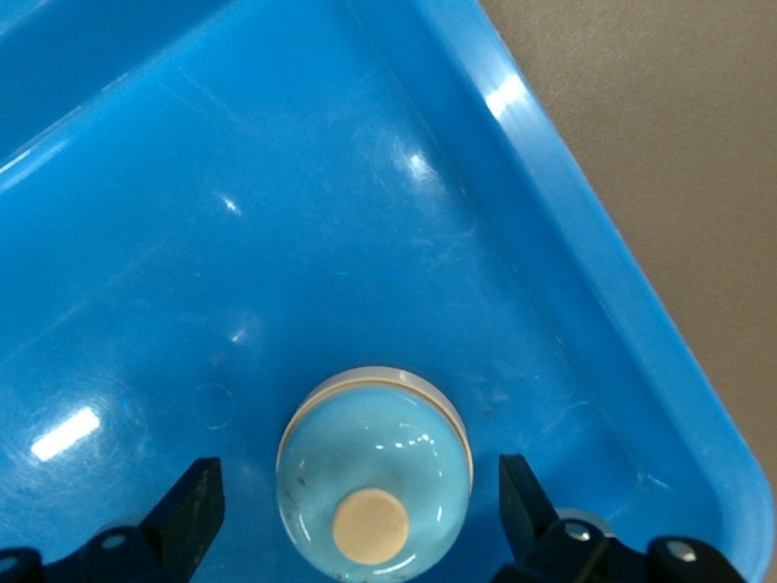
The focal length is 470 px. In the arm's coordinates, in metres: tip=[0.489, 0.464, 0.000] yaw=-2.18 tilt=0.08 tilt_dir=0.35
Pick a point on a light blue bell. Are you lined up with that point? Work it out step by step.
Light blue bell: at (374, 474)
Where the gripper would land: (360, 464)
Offset right in the picture ~ 0.009 m
Offset up in the picture ~ 0.014 m, ignoring height (the point only appears below the landing spot because of the viewpoint)
Picture right, in the arm's axes = (cos(yaw), sin(yaw)) = (cos(-2.18), sin(-2.18)) = (-0.572, -0.820)
Picture up, in the arm's axes = (-sin(yaw), cos(yaw)) = (0.820, -0.572)
Move = offset right * picture right + offset up * picture up = 0.009 * (-0.572, -0.820) + 0.014 * (0.820, -0.572) = (0.006, -0.015) m
New position = tip + move = (0.489, 0.464) + (0.006, -0.015) = (0.495, 0.449) m
Length of the move = sqrt(0.006**2 + (-0.015)**2) = 0.016 m
Lined up (within 0.02 m)? 0.016 < 0.02, so yes
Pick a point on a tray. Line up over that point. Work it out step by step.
Tray: at (583, 279)
Where the gripper would land: (360, 464)
Offset right in the picture ~ 0.067 m
Offset up in the picture ~ 0.065 m
Picture right, in the arm's axes = (cos(yaw), sin(yaw)) = (cos(-2.18), sin(-2.18)) = (-0.572, -0.820)
Picture up, in the arm's axes = (-sin(yaw), cos(yaw)) = (0.820, -0.572)
Move = offset right * picture right + offset up * picture up = 0.067 * (-0.572, -0.820) + 0.065 * (0.820, -0.572) = (0.015, -0.092) m
New position = tip + move = (0.489, 0.464) + (0.015, -0.092) = (0.504, 0.372) m
Length of the move = sqrt(0.015**2 + (-0.092)**2) = 0.093 m
Lined up to begin with (within 0.02 m)? 0.093 >= 0.02, so no
